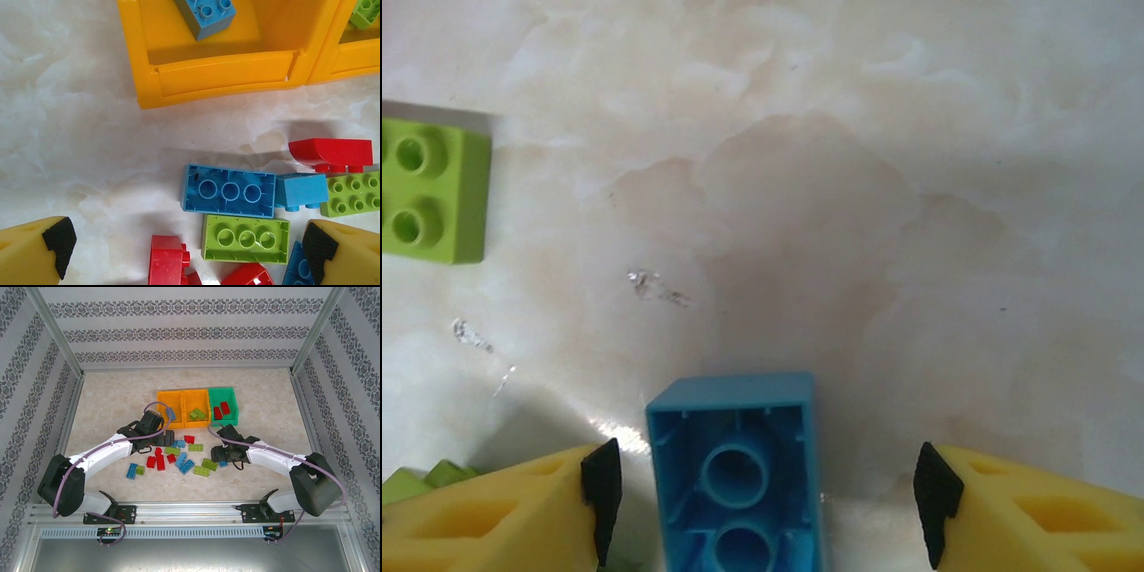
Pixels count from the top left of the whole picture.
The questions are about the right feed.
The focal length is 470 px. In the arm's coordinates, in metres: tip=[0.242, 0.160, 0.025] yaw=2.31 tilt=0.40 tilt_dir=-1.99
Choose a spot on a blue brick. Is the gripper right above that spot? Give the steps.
Blue brick: at (734, 477)
Spot straight below the gripper: (768, 462)
Error right in the picture ≈ -0.008 m
Error up in the picture ≈ -0.006 m
Picture right, in the arm's axes = (cos(yaw), sin(yaw)) = (cos(2.31), sin(2.31)) = (-0.674, 0.739)
Picture up, in the arm's axes = (-sin(yaw), cos(yaw)) = (-0.739, -0.674)
Move = error right × picture right + error up × picture up = -0.008 × (-0.674, 0.739) + (-0.006) × (-0.739, -0.674) = (0.010, -0.002) m
Goal = tip + move = (0.242, 0.160) + (0.010, -0.002) = (0.252, 0.158) m
Distance to move = √(0.010² + (-0.002)²) = 0.010 m
Lined up (within 0.02 m)? 0.010 < 0.02, so yes
